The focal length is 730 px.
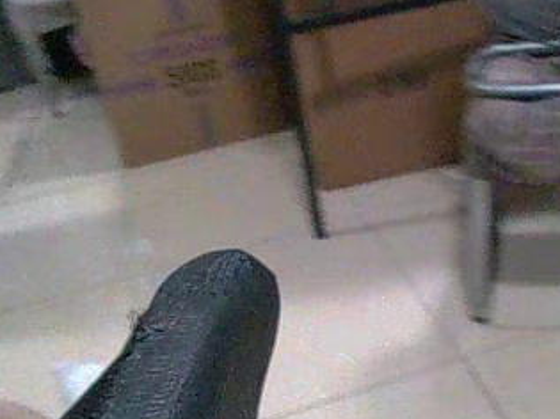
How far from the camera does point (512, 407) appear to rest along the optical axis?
111.2 centimetres

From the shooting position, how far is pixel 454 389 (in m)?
1.173

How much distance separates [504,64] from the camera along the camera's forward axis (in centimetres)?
124.3

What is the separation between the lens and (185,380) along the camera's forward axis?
69 millimetres

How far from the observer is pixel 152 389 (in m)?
0.068
